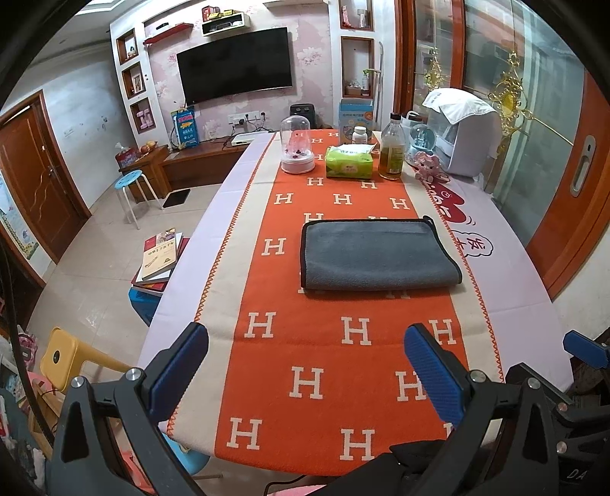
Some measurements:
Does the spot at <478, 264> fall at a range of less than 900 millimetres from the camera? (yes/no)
Yes

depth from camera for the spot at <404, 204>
558 millimetres

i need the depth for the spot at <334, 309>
375 millimetres

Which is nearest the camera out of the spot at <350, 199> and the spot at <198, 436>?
The spot at <198, 436>

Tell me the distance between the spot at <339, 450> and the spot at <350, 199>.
537 millimetres

